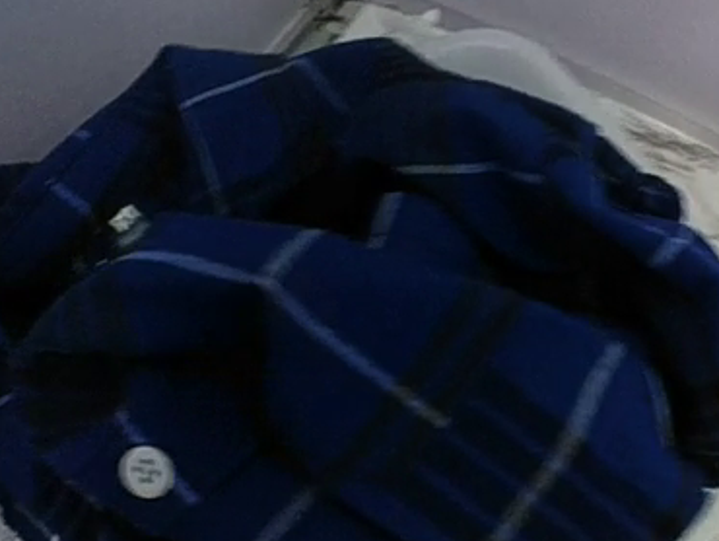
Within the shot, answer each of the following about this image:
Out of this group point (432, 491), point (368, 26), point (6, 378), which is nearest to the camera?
point (432, 491)

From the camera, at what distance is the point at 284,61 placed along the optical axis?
27.4 centimetres

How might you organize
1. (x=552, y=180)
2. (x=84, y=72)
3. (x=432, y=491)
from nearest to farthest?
(x=432, y=491) < (x=552, y=180) < (x=84, y=72)

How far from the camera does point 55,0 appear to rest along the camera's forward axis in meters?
0.280

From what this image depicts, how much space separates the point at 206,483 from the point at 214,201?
5.17 inches

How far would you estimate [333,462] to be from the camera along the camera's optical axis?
151 mm

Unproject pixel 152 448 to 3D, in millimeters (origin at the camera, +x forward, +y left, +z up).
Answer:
(155, 53, -43)

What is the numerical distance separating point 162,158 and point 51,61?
9.8 centimetres

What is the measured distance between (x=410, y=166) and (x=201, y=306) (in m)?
0.081

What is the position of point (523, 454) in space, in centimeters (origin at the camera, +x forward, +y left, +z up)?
(14.7, -3.8, -4.3)

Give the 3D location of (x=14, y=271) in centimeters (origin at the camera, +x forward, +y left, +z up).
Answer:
(23.3, 13.5, 0.0)

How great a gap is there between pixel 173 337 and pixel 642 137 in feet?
1.268

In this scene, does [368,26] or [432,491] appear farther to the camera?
[368,26]

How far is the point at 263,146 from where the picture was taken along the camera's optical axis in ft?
0.855

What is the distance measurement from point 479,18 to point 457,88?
32.4 cm

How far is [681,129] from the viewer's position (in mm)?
440

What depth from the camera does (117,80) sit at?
359 millimetres

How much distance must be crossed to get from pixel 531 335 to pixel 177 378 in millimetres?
89

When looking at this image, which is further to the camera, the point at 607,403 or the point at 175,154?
the point at 175,154

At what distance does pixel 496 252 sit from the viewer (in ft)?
0.654

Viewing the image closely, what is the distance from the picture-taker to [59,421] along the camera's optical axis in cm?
16.1

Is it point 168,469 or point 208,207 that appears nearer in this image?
point 168,469

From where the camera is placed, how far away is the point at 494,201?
0.195 meters
